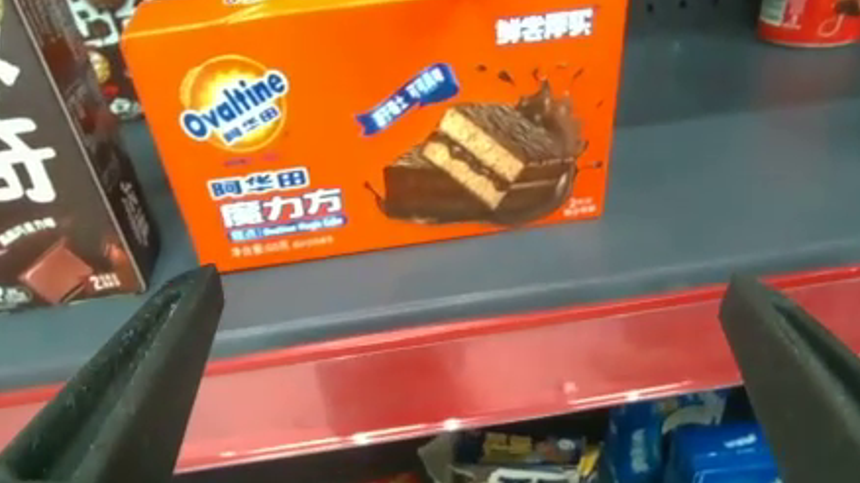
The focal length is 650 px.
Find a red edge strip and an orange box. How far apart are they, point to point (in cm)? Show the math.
Red edge strip: at (383, 387), depth ≈ 24.3 cm
Orange box: at (377, 105), depth ≈ 23.8 cm
Gap in the image plane ≈ 10.5 cm
Depth gap = 24.3 - 23.8 = 0.5 cm
Total distance = sqrt(gap in the image plane^2 + depth gap^2) = sqrt(10.5^2 + 0.5^2) = 10.5 cm
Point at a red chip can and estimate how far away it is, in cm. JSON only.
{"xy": [819, 0], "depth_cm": 40.9}
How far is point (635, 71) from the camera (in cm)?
42.2
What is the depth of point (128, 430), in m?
0.083
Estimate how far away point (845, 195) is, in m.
0.288
